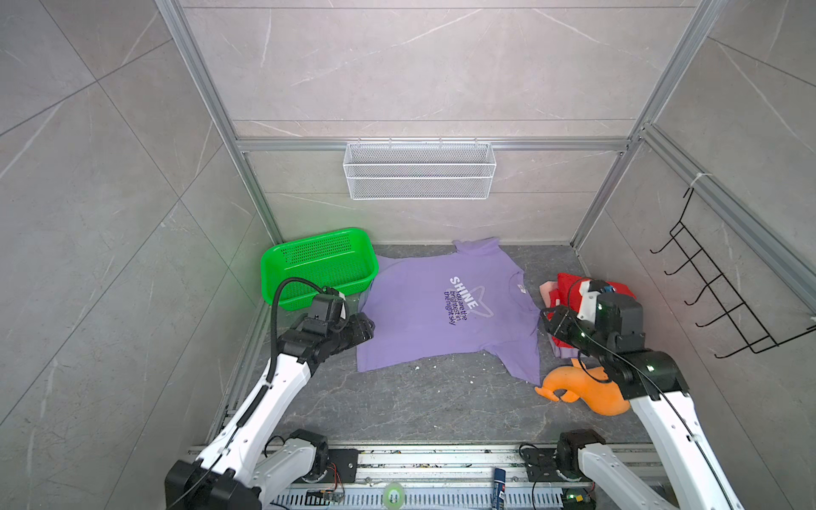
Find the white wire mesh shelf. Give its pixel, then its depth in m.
(366, 174), 0.897 m
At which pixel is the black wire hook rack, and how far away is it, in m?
(737, 316), 0.660 m
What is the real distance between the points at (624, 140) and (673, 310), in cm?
51.6
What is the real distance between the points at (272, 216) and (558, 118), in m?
1.006
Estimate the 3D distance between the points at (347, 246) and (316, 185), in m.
0.247
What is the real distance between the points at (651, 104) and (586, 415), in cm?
86.3
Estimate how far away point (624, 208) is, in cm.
102.7
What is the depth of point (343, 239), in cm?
115.7
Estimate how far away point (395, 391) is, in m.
0.871
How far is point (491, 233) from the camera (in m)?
1.218
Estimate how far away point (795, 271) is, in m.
0.531
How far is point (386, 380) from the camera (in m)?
0.886
